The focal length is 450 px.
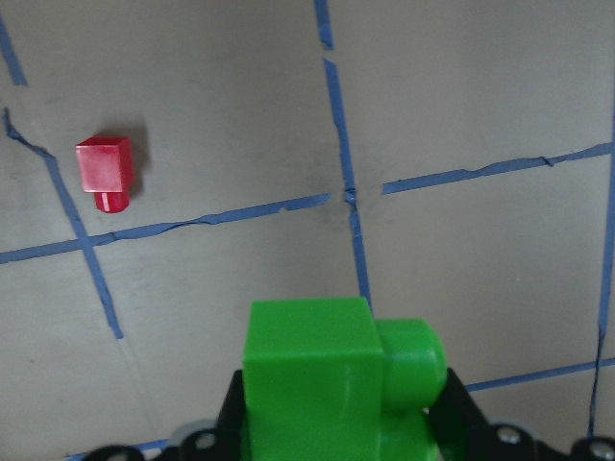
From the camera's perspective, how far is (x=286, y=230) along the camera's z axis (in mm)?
402

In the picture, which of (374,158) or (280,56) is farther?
(374,158)

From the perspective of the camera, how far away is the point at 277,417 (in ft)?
0.408

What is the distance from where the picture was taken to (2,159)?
36.4 centimetres

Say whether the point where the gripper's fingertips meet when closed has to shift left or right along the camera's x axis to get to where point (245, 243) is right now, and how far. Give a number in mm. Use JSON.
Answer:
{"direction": "left", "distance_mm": 70}

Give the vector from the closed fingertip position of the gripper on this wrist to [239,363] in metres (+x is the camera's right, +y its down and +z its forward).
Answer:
(-0.082, 0.077, 0.292)

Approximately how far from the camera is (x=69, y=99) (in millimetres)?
350

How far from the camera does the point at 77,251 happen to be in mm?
397

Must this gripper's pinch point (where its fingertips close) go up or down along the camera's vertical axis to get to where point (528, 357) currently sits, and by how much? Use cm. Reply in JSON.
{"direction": "down", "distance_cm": 7.7}

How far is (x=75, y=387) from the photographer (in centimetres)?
45.1

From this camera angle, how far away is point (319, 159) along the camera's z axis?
381mm

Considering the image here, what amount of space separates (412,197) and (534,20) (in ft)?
0.550

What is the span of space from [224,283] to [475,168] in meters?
0.249

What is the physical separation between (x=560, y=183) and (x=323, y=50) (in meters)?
0.243

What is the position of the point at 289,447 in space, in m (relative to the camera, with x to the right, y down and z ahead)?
(-0.006, 0.062, 0.127)

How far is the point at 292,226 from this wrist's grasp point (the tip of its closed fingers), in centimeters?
25.0

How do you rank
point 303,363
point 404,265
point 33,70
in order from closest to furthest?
point 303,363 < point 33,70 < point 404,265

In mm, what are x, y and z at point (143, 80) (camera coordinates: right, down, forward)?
(-129, -118, 349)

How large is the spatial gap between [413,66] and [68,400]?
461 mm

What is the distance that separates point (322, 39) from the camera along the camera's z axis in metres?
0.346

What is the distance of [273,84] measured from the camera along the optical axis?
1.167 feet

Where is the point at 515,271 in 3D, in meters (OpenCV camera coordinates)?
(0.199, 0.040, 0.433)

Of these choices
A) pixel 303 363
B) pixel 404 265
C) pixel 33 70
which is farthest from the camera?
pixel 404 265

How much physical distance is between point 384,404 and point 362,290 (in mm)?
302

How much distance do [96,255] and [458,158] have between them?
33.1 centimetres

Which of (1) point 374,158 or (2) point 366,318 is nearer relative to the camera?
(2) point 366,318

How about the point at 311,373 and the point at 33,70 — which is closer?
the point at 311,373
